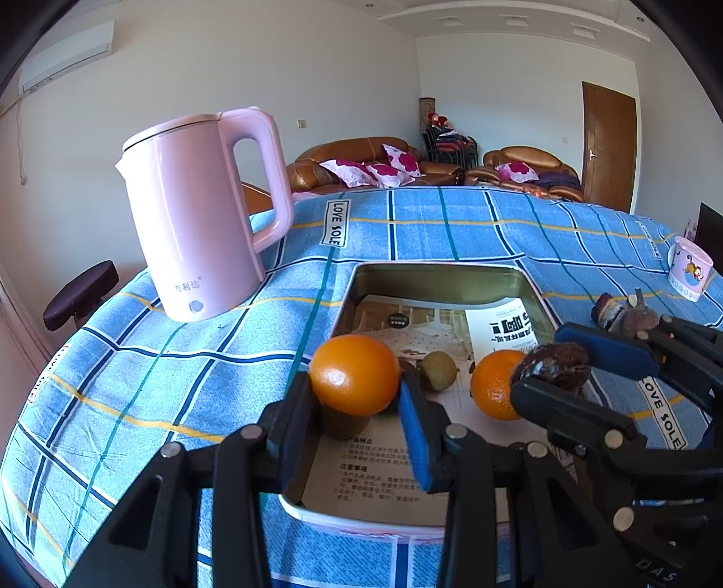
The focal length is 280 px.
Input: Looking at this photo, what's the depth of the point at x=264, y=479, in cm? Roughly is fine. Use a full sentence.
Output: Relative to the camera, the point at x=264, y=479 sits at a depth of 6cm.
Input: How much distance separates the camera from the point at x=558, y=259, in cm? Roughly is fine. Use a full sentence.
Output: In camera coordinates, the point at x=558, y=259 has a depth of 29cm.
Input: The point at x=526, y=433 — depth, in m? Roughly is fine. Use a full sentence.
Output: Along the camera's viewing axis, the point at x=526, y=433 is 0.13m out.
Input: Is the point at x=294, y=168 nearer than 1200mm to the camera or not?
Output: No.
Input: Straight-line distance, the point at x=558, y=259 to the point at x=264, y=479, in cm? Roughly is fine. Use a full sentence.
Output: A straight line from the point at x=558, y=259 to the point at x=264, y=479 would be 39cm long.
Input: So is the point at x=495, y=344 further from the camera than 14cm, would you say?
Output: Yes.
